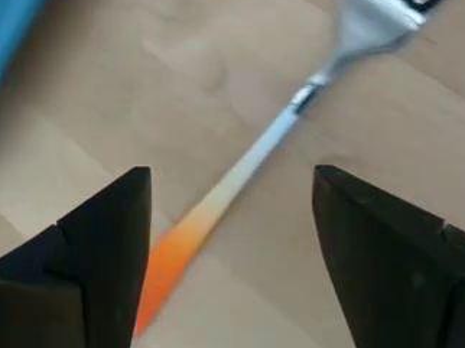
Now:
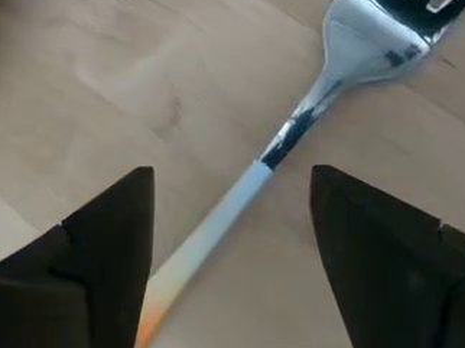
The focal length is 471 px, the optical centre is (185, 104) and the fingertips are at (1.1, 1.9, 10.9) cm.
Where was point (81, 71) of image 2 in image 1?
[148, 44]
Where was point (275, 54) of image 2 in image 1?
[298, 31]
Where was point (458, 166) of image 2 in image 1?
[439, 119]
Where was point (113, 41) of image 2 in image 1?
[174, 21]
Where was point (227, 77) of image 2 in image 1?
[262, 48]
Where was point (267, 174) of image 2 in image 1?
[290, 124]
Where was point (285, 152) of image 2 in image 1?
[305, 107]
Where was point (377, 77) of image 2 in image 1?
[378, 50]
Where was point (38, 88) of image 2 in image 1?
[113, 57]
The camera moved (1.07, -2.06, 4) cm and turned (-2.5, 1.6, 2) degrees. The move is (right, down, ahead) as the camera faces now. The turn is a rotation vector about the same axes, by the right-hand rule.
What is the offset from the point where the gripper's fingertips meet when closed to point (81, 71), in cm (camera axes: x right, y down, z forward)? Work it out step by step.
Same point in image 1: (148, 44)
Lens distortion: small
Without the rotation = (148, 44) rotated by (2.5, -1.6, -2) degrees = (132, 24)
Shift in x = 132 − 81 = 51 px
Pixels from centre = 132 − 185 = -53 px
Depth = (focal length × move right − pixels from centre × move ahead) / shift = (471 × 1.07 − (-53) × 4) / 51 = (503.97 − (-212)) / 51 = 715.97 / 51 = 14.0 cm
Right of the camera = (x − centre x) × depth / focal length = (81 − 185) × 14.0 / 471 = -3.1 cm
Down from the camera = (y − centre y) × depth / focal length = (71 − 104) × 14.0 / 471 = -1.0 cm
From the fingertips = (right, down, depth) − fingertips = (-3.1, -1.0, 14.0) − (1.1, 1.9, 10.9) = (-4.2, -2.9, 3.1) cm
Would closing now pinch that exact spot? no
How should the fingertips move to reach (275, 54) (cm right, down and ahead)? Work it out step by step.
Same point in image 1: (298, 31)
Lens distortion: small
Without the rotation = (298, 31) rotated by (2.5, -1.6, -2) degrees = (282, 7)
Shift in y = 7 − 54 = -47 px
Pixels from centre = 7 − 104 = -97 px
Depth = (focal length × move down − pixels from centre × move ahead) / shift = (471 × (-2.06) − (-97) × 4) / (-47) = (-970.26 − (-388)) / (-47) = -582.26 / (-47) = 12.4 cm
Right of the camera = (x − centre x) × depth / focal length = (275 − 185) × 12.4 / 471 = 2.4 cm
Down from the camera = (y − centre y) × depth / focal length = (54 − 104) × 12.4 / 471 = -1.3 cm
From the fingertips = (right, down, depth) − fingertips = (2.4, -1.3, 12.4) − (1.1, 1.9, 10.9) = (1.3, -3.2, 1.5) cm
Would closing now pinch that exact spot? no
